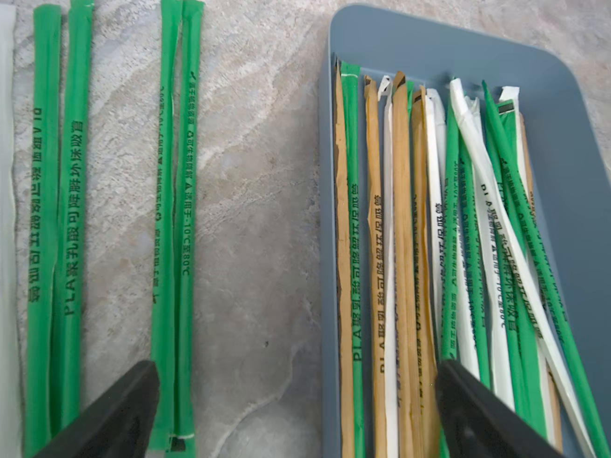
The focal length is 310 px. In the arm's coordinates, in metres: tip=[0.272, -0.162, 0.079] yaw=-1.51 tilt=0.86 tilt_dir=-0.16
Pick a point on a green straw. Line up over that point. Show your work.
Green straw: pixel (46, 14)
Spot straight below the gripper: (265, 352)
Error right in the picture ~ -0.133 m
Error up in the picture ~ 0.167 m
Picture right, in the arm's axes = (cos(yaw), sin(yaw)) = (cos(-1.51), sin(-1.51)) = (0.061, -0.998)
Picture up, in the arm's axes = (-sin(yaw), cos(yaw)) = (0.998, 0.061)
Move = error right * picture right + error up * picture up = -0.133 * (0.061, -0.998) + 0.167 * (0.998, 0.061) = (0.159, 0.143) m
New position = tip + move = (0.272, -0.162) + (0.159, 0.143) = (0.431, -0.019) m
Length of the move = sqrt(0.159**2 + 0.143**2) = 0.214 m
Lined up before the move (within 0.02 m)? 0.214 >= 0.02, so no
